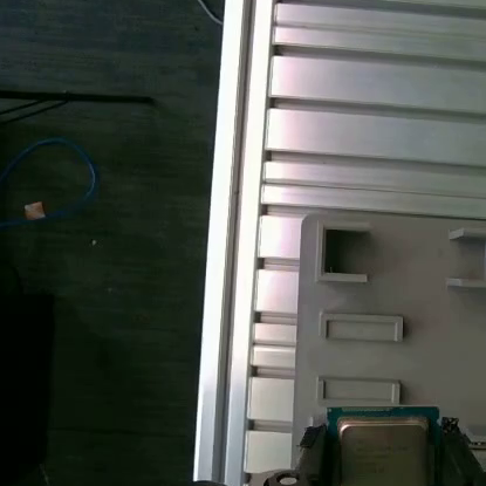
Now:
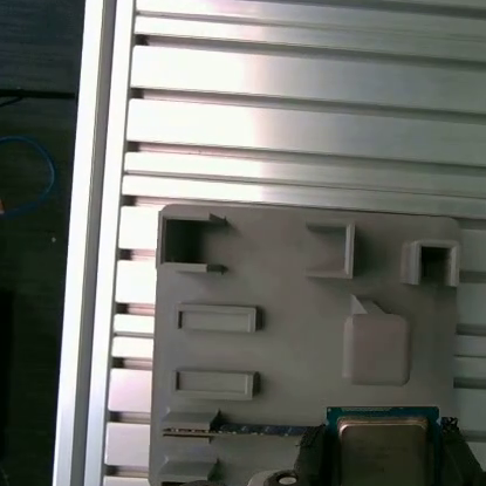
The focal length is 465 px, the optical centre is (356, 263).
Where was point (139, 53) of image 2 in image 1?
[277, 63]
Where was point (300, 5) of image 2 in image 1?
[436, 16]
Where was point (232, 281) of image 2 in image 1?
[375, 290]
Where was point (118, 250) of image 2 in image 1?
[257, 259]
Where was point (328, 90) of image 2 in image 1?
[464, 101]
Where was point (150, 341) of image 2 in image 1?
[291, 350]
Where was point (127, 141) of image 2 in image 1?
[265, 150]
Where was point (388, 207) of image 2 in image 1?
out of view
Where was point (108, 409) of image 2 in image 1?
[247, 417]
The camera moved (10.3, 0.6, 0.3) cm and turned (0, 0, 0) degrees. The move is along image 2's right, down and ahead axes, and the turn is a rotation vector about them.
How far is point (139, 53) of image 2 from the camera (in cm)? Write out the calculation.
Match in image 1: (277, 63)
Lens distortion: small
Without the rotation = (277, 63) rotated by (0, 0, 0) degrees = (277, 63)
Shift in x = 277 - 139 = 138 px
Pixels from centre = 277 - 356 = -79 px
Depth = (focal length * move right - pixels from centre * move ahead) / shift = (465 * 10.3 - (-79) * 0.3) / 138 = (4789.5 - (-23.7)) / 138 = 4813.2 / 138 = 34.9 cm
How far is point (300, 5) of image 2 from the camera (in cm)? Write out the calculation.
Match in image 1: (436, 16)
Lens distortion: small
Without the rotation = (436, 16) rotated by (0, 0, 0) degrees = (436, 16)
Shift in x = 436 - 300 = 136 px
Pixels from centre = 436 - 356 = 80 px
Depth = (focal length * move right - pixels from centre * move ahead) / shift = (465 * 10.3 - 80 * 0.3) / 136 = (4789.5 - 24) / 136 = 4765.5 / 136 = 35.0 cm
